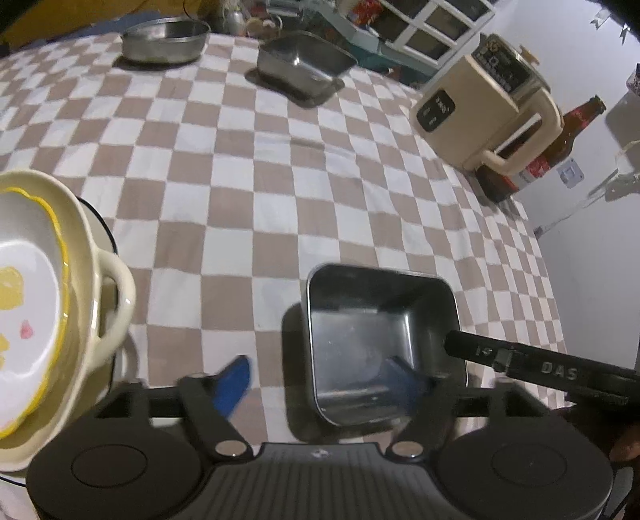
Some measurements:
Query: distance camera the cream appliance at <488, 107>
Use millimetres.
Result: I'd estimate 300 mm.
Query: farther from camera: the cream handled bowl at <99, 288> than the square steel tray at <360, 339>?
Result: nope
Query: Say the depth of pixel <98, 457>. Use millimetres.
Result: I'd estimate 47 mm.
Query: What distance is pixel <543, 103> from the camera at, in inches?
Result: Around 9.8 in.
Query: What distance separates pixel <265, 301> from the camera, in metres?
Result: 0.216 m, roughly.
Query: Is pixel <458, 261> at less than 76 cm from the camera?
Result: yep
